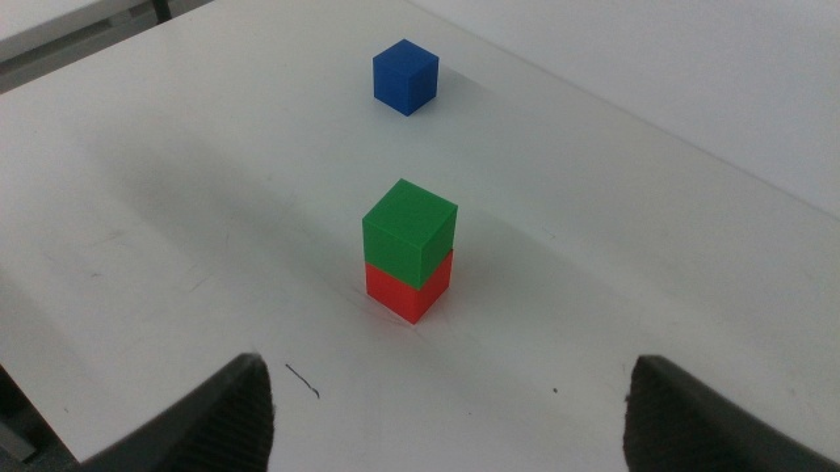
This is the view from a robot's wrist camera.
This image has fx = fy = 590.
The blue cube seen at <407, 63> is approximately 7.9 cm in width.
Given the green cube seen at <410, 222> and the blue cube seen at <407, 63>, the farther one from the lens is the blue cube.
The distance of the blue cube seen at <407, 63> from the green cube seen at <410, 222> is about 27.0 cm.
